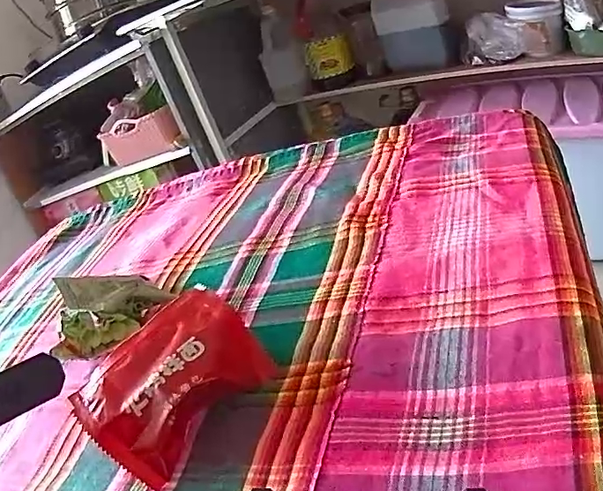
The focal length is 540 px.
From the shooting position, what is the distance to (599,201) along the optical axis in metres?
0.913

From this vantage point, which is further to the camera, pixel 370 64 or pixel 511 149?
pixel 370 64

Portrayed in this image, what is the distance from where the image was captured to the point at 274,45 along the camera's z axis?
1.260 metres

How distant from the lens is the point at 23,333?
0.433m

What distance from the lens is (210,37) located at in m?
1.182

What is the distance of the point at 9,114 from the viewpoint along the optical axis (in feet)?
4.536

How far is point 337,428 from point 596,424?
4.00 inches

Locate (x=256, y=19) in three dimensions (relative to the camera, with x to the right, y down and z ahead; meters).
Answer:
(-0.131, -0.609, 1.367)

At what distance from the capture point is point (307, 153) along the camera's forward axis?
515 millimetres

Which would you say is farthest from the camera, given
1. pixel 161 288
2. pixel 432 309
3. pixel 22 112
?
pixel 22 112

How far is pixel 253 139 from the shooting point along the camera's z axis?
4.250 feet

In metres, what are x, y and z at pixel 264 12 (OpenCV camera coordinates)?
(-0.101, -0.573, 1.243)

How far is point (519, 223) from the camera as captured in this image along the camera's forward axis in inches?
11.40

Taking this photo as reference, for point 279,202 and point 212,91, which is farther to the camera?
point 212,91

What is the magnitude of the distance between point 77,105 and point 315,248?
1.283 m

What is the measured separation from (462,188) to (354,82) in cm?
99.1

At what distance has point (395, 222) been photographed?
1.108ft

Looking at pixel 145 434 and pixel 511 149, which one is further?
pixel 511 149

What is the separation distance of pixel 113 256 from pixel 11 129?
120.2 centimetres

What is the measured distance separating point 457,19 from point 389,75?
0.218 metres

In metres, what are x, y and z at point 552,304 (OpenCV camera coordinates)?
(0.113, 0.023, 0.226)

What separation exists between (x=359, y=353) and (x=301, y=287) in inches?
3.20

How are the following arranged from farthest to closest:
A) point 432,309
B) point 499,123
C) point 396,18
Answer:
point 396,18 → point 499,123 → point 432,309
